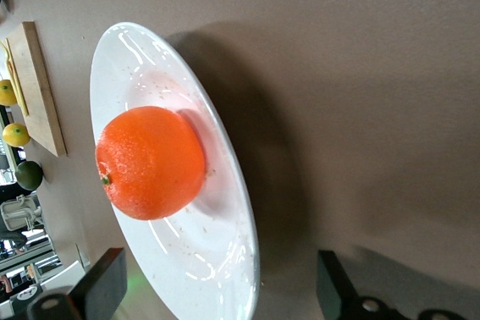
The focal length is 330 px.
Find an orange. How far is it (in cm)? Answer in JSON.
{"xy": [148, 150], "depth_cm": 18.6}
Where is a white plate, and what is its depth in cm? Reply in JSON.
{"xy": [197, 255], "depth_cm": 25.5}
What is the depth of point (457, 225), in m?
0.12
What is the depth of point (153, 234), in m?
0.30
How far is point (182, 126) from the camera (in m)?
0.20
